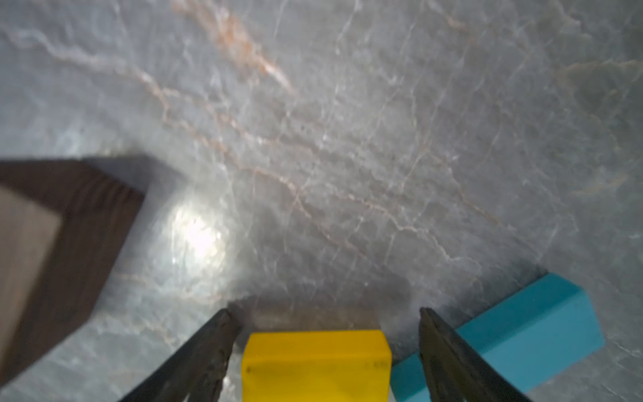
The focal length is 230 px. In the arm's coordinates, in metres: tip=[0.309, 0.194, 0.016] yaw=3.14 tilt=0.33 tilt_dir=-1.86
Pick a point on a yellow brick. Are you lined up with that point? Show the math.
Yellow brick: pixel (329, 366)
Going straight down, the gripper lands at: (321, 318)
Gap right in the image ≈ 0.002 m
Gap up in the image ≈ -0.009 m
Image right, in the arm's axes = (cos(yaw), sin(yaw)) = (cos(3.14), sin(3.14)) = (-1.000, 0.002)
Image up, in the arm's axes = (-sin(yaw), cos(yaw)) = (-0.002, -1.000)
Move = gap right × image right + gap up × image up = 0.002 × (-1.000, 0.002) + (-0.009) × (-0.002, -1.000) = (-0.002, 0.009) m
Goal = tip + move = (0.309, 0.194) + (-0.002, 0.009) = (0.307, 0.203) m
Distance to move = √((-0.002)² + 0.009²) = 0.009 m
Lined up (within 0.02 m)? 0.009 < 0.02, so yes
